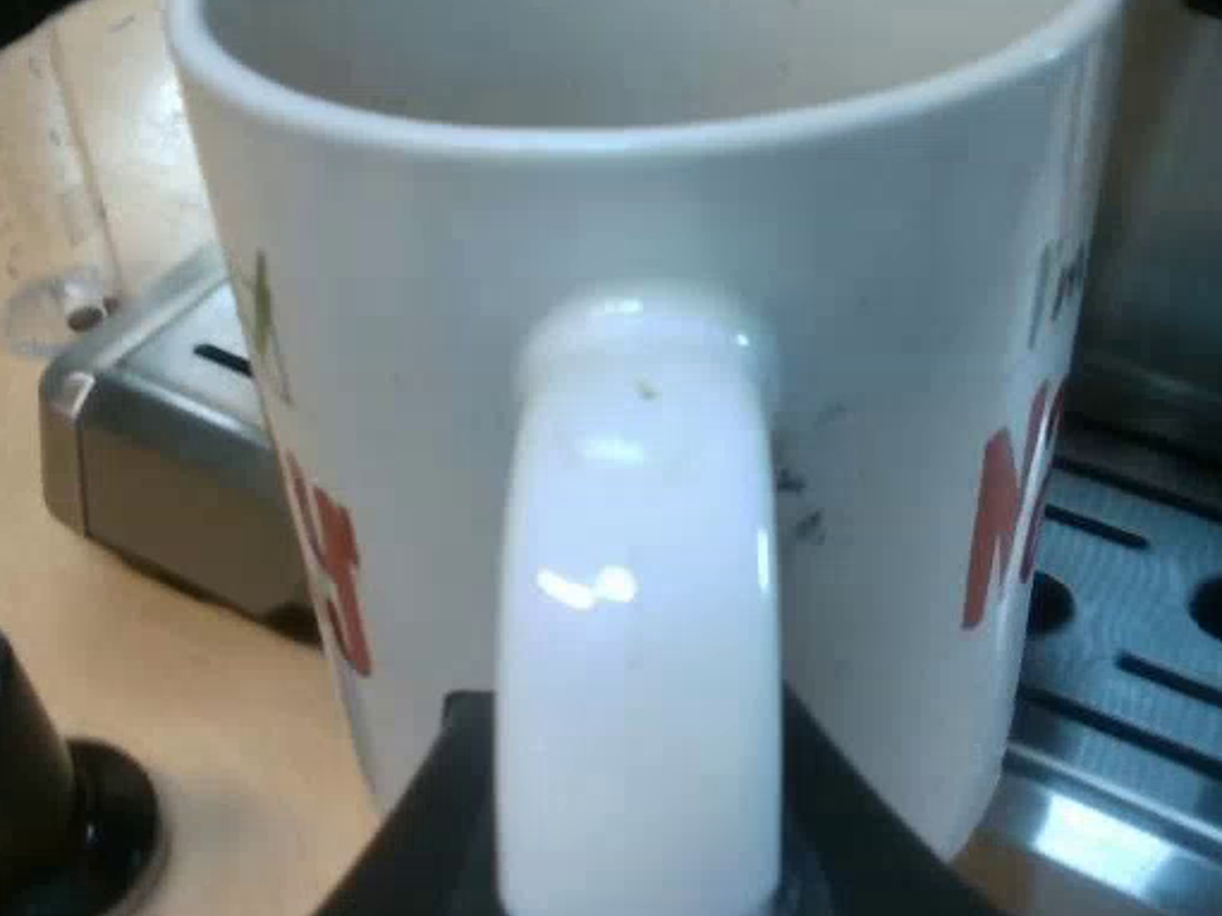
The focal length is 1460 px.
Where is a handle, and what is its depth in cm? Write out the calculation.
Position in the image: (642, 658)
Endpoints: (500, 644), (778, 644)
Size in pixels = 778 - 500 = 278 px
Real size: about 1.7 cm
Depth = focal length * real size / size in pixels = 1460 * 1.7 / 278 = 8.9 cm
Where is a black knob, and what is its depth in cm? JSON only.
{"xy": [41, 838], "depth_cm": 30.6}
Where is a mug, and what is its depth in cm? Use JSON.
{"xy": [685, 168], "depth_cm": 10.4}
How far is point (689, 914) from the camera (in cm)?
8.3
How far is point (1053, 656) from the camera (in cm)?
28.7
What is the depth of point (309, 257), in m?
0.116
